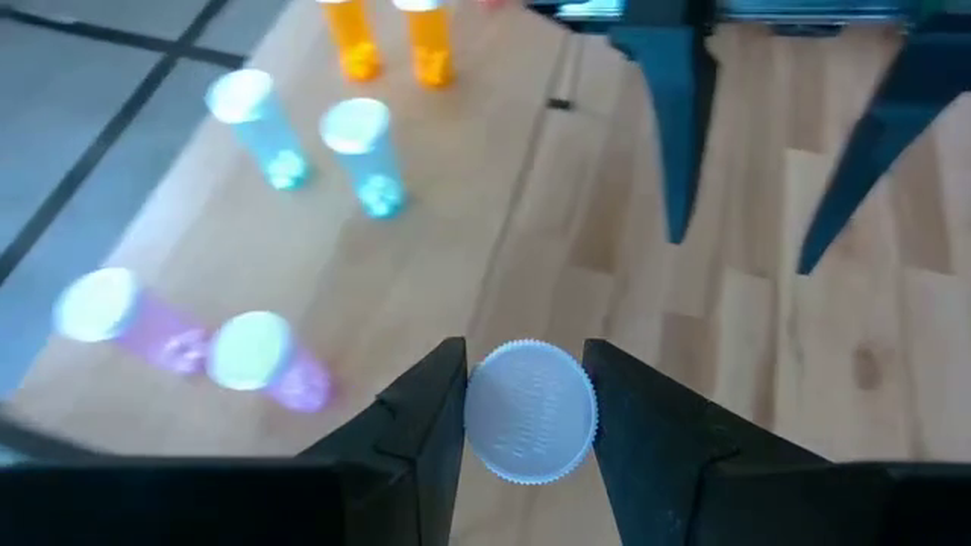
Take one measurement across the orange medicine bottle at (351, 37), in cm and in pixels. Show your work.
Actual size ~ 2.2 cm
Edge pixels: (336, 42), (370, 31)
Size in pixels = sqrt((370 - 336)**2 + (42 - 31)**2) = 36 px
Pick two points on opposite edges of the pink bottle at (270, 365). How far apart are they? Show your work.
Actual size ~ 2.4 cm
Edge pixels: (262, 390), (285, 322)
Size in pixels = sqrt((285 - 262)**2 + (390 - 322)**2) = 72 px
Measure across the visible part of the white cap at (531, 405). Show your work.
Actual size ~ 2.6 cm
Edge pixels: (531, 340), (531, 483)
Size in pixels = 483 - 340 = 143 px
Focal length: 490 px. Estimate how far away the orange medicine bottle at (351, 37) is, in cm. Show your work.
Distance = focal length * actual size / size in pixels = 490 * 2.2 / 36 = 29.9 cm
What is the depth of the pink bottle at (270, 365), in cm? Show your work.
Distance = focal length * actual size / size in pixels = 490 * 2.4 / 72 = 16.3 cm
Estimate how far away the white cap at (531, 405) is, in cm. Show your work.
Distance = focal length * actual size / size in pixels = 490 * 2.6 / 143 = 8.9 cm
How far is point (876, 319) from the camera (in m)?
0.384
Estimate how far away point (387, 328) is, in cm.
23.5
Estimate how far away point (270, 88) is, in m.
0.227
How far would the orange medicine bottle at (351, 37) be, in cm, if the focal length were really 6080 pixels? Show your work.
Distance = focal length * actual size / size in pixels = 6080 * 2.2 / 36 = 371.6 cm
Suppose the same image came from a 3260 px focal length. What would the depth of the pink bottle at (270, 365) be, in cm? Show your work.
Distance = focal length * actual size / size in pixels = 3260 * 2.4 / 72 = 108.7 cm
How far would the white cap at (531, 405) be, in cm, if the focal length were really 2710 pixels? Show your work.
Distance = focal length * actual size / size in pixels = 2710 * 2.6 / 143 = 49.3 cm
